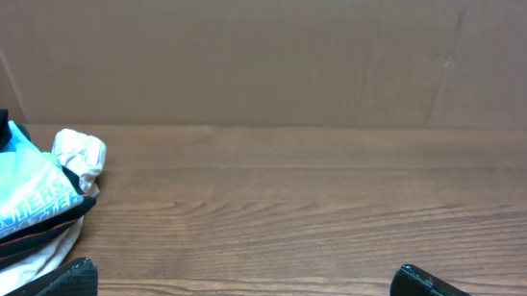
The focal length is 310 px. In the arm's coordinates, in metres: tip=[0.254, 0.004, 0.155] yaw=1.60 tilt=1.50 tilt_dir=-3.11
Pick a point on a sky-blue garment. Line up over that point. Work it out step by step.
Sky-blue garment: pixel (16, 190)
Spot straight below the gripper: below the picture
Error right in the picture ≈ -0.187 m
Error up in the picture ≈ 0.143 m
Picture right, in the arm's axes = (cos(yaw), sin(yaw)) = (cos(1.60), sin(1.60)) = (-0.029, 1.000)
Picture up, in the arm's axes = (-sin(yaw), cos(yaw)) = (-1.000, -0.029)
Move = error right × picture right + error up × picture up = -0.187 × (-0.029, 1.000) + 0.143 × (-1.000, -0.029) = (-0.138, -0.191) m
Target = tip + move = (0.254, 0.004) + (-0.138, -0.191) = (0.116, -0.187) m
Length of the move = √((-0.138)² + (-0.191)²) = 0.236 m
Already lined up (within 0.02 m)? 0.236 ≥ 0.02, so no
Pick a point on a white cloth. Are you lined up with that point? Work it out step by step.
White cloth: pixel (78, 149)
Spot straight below the gripper: below the picture
Error right in the picture ≈ -0.209 m
Error up in the picture ≈ 0.279 m
Picture right, in the arm's axes = (cos(yaw), sin(yaw)) = (cos(1.60), sin(1.60)) = (-0.029, 1.000)
Picture up, in the arm's axes = (-sin(yaw), cos(yaw)) = (-1.000, -0.029)
Move = error right × picture right + error up × picture up = -0.209 × (-0.029, 1.000) + 0.279 × (-1.000, -0.029) = (-0.273, -0.217) m
Target = tip + move = (0.254, 0.004) + (-0.273, -0.217) = (-0.019, -0.213) m
Length of the move = √((-0.273)² + (-0.217)²) = 0.349 m
Lined up (within 0.02 m)? 0.349 ≥ 0.02, so no
